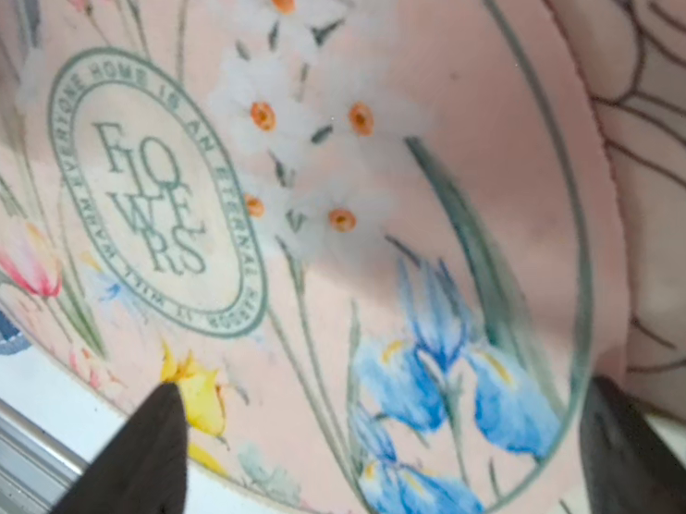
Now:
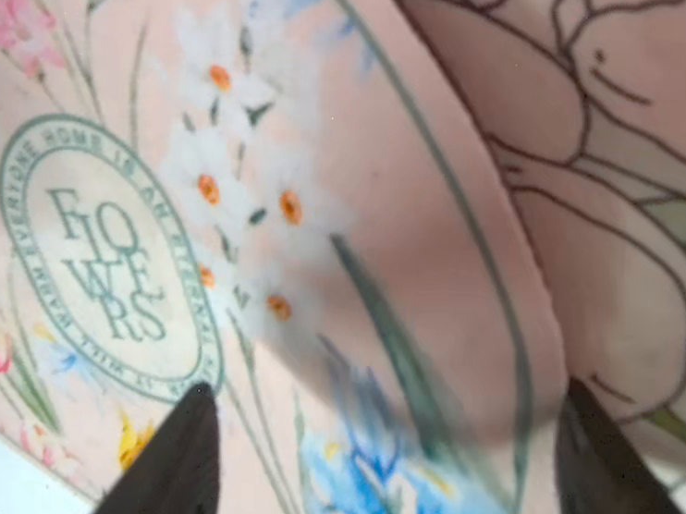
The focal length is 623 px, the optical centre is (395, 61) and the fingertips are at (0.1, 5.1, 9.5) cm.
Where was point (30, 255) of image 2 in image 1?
[77, 186]
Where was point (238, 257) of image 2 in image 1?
[294, 180]
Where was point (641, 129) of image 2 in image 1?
out of view
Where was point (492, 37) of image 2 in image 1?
out of view
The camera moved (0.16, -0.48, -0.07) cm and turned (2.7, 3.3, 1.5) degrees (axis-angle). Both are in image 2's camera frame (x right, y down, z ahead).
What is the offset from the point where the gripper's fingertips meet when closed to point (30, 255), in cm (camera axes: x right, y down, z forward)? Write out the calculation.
In image 1: (77, 186)
Lens distortion: small, but non-square pixels can throw off triangulation
Depth ~ 14.1 cm
Right of the camera ~ -8.3 cm
Down from the camera ~ 4.1 cm
From the fingertips = (right, down, depth) - fingertips = (-8.3, 4.1, 14.1) - (0.1, 5.1, 9.5) = (-8.4, -1.0, 4.6) cm
Between the fingers? no
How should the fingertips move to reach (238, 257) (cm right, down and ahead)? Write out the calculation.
In image 1: (294, 180)
Lens distortion: small, but non-square pixels can throw off triangulation
Depth ~ 11.4 cm
Right of the camera ~ -2.9 cm
Down from the camera ~ 3.3 cm
From the fingertips = (right, down, depth) - fingertips = (-2.9, 3.3, 11.4) - (0.1, 5.1, 9.5) = (-3.0, -1.8, 1.9) cm
Between the fingers? no
